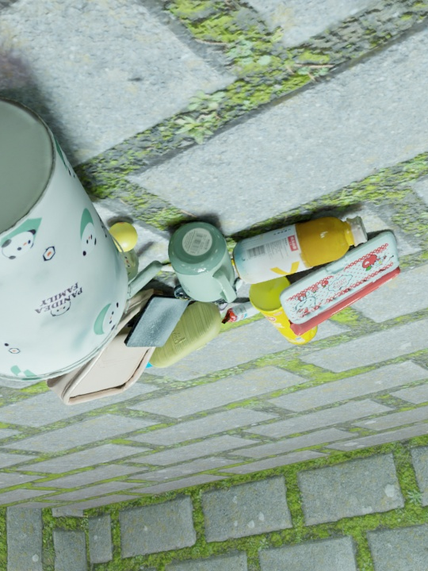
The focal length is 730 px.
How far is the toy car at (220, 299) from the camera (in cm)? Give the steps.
Opposite edges: (173, 292), (236, 297)
Physical size: about 10.4 cm
Apparent size = sqrt((236 - 173)^2 + (297 - 292)^2) = 63 px
Depth = focal length * physical size / apparent size = 730 * 10.4 / 63 = 120.5 cm
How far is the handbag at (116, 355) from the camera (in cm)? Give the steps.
Opposite edges: (53, 391), (154, 291)
Physical size: about 24.1 cm
Apparent size = sqrt((154 - 53)^2 + (391 - 291)^2) = 142 px
Depth = focal length * physical size / apparent size = 730 * 24.1 / 142 = 123.9 cm
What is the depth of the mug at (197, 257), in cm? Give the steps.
Opposite edges: (202, 221), (202, 302)
Physical size: about 11.3 cm
Apparent size = 302 - 221 = 81 px
Depth = focal length * physical size / apparent size = 730 * 11.3 / 81 = 101.8 cm
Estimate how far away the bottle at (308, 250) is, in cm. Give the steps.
Opposite edges: (234, 265), (364, 229)
Physical size: about 19.3 cm
Apparent size = sqrt((364 - 234)^2 + (265 - 229)^2) = 135 px
Depth = focal length * physical size / apparent size = 730 * 19.3 / 135 = 104.4 cm
